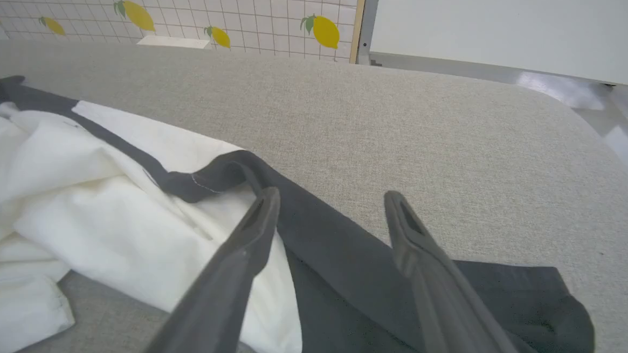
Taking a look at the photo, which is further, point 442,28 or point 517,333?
point 442,28

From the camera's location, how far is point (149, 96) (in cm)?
27.0

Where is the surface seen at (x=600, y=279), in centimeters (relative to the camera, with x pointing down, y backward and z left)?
(7.8, -18.3, -21.4)

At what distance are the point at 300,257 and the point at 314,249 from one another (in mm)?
10

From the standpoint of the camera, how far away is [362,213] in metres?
0.20

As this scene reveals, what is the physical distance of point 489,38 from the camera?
84.5cm

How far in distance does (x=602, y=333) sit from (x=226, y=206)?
271 mm

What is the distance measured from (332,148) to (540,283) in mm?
185

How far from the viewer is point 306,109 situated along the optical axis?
0.28 m

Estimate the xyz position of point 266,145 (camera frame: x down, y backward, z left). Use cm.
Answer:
(-2.8, -23.9, 4.3)

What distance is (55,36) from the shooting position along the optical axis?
848 mm

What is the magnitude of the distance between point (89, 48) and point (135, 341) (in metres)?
0.39

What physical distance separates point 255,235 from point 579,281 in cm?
24.2

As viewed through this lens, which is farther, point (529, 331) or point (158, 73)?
point (158, 73)

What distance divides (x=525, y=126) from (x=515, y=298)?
213 millimetres

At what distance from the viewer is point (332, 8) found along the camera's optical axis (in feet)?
2.26

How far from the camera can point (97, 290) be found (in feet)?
0.53

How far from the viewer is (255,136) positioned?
9.64 inches

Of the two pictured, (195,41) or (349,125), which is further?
(195,41)

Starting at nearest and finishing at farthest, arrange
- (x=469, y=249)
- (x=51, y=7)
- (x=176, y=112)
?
(x=469, y=249) < (x=176, y=112) < (x=51, y=7)

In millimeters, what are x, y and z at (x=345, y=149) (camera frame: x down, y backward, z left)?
(-25, -243, -29)

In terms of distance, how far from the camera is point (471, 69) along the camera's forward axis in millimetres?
936

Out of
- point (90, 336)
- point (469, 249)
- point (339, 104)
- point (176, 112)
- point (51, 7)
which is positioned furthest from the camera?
point (51, 7)
